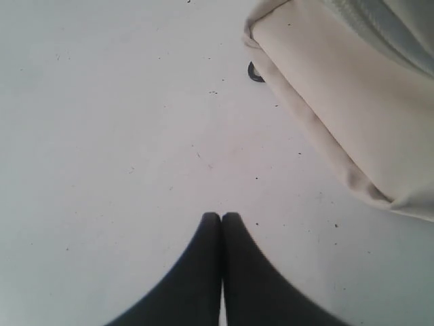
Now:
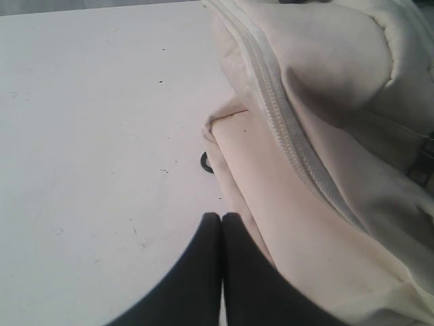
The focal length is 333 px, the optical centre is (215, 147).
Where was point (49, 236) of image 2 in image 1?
[122, 176]
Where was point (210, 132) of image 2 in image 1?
[251, 37]
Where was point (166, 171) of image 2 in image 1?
[214, 91]
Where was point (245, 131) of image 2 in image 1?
[289, 25]
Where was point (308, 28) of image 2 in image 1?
out of view
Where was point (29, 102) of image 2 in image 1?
[71, 60]
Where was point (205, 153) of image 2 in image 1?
[251, 63]
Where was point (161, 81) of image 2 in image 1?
[189, 2]
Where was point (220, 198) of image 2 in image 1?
[276, 106]
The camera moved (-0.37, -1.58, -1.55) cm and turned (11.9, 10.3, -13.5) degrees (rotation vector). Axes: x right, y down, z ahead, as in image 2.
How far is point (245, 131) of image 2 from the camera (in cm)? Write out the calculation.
In image 1: (289, 25)
Lens distortion: small
Corrected for the turn = (289, 25) rotated by (-11.9, -10.3, 13.5) degrees = (243, 113)
Shift in y = 113 − 131 = -18 px
Pixels from centre = 113 − 147 = -34 px
Depth = (focal length × move down − pixels from centre × move ahead) / shift = (333 × (-1.58) − (-34) × (-1.55)) / (-18) = (-526.14 − 52.7) / (-18) = -578.84 / (-18) = 32.2 cm
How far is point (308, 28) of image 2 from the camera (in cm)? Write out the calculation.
In image 1: out of view, so can't triangulate
Depth ≈ 14.9 cm
